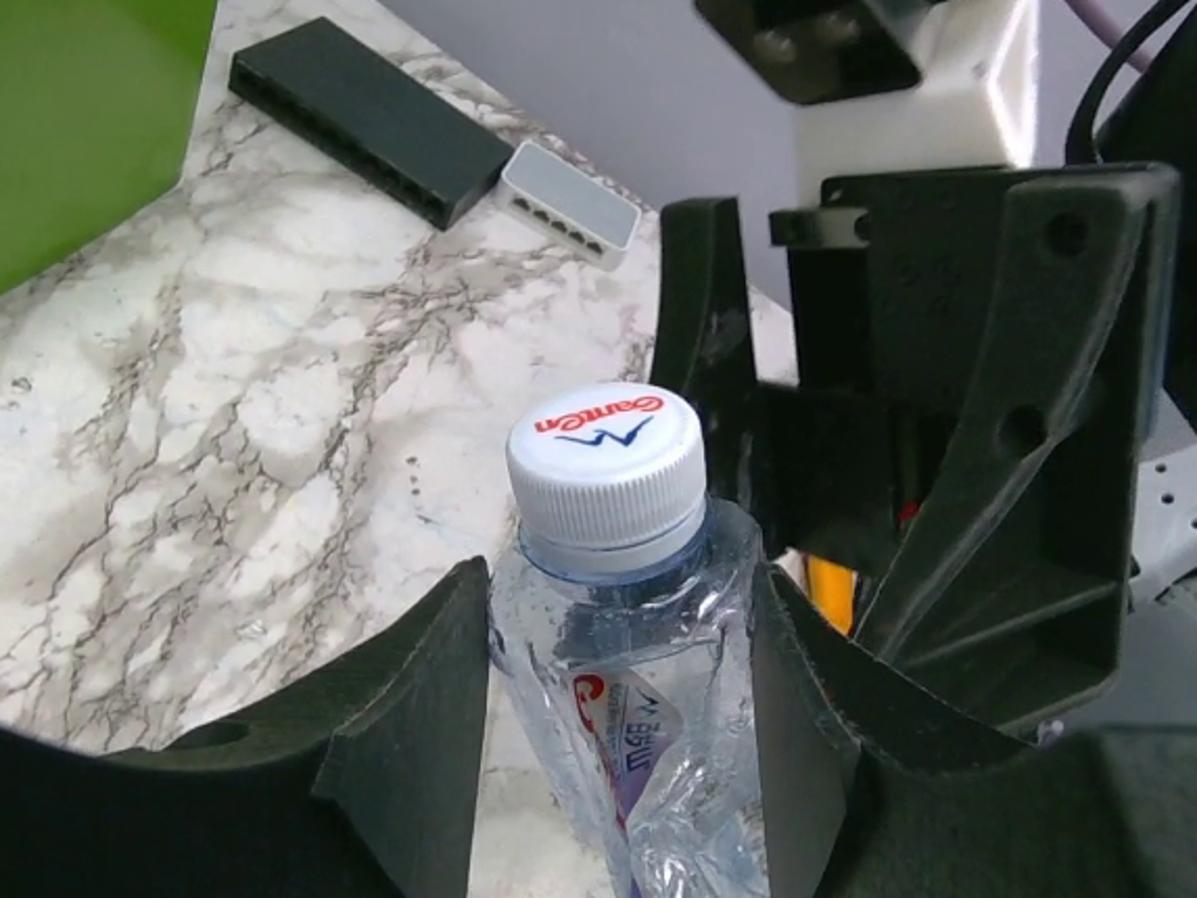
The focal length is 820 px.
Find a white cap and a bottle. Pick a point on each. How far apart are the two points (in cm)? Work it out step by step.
White cap: at (604, 458), depth ~ 12.2 cm
Bottle: at (623, 579), depth ~ 12.9 cm
Difference across the image ~ 1.9 cm
Depth difference = 12.9 - 12.2 = 0.7 cm
Total distance = sqrt(difference across the image**2 + depth difference**2) = sqrt(1.9**2 + 0.7**2) = 2.0 cm
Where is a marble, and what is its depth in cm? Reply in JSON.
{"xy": [251, 402], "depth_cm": 39.7}
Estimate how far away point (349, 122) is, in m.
0.515
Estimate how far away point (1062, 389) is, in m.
0.135
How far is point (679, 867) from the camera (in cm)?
16.3
